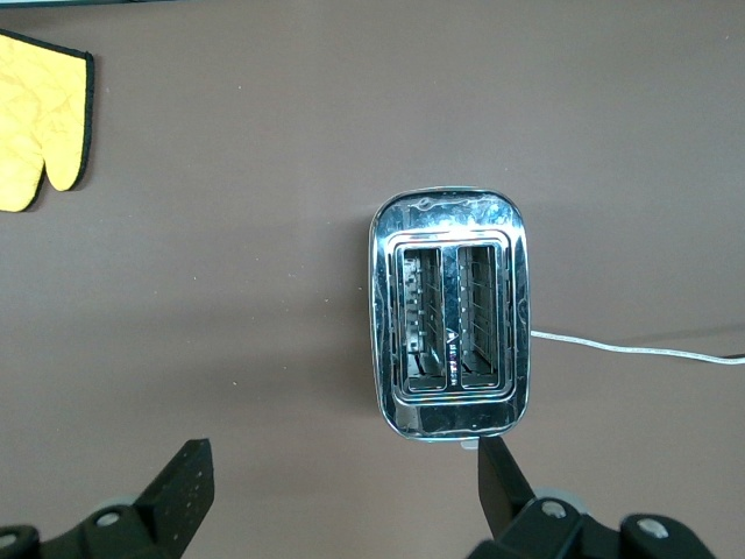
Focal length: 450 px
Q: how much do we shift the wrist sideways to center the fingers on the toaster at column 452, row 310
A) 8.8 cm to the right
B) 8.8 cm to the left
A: A
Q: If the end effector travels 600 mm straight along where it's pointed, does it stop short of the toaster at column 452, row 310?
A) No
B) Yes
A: A
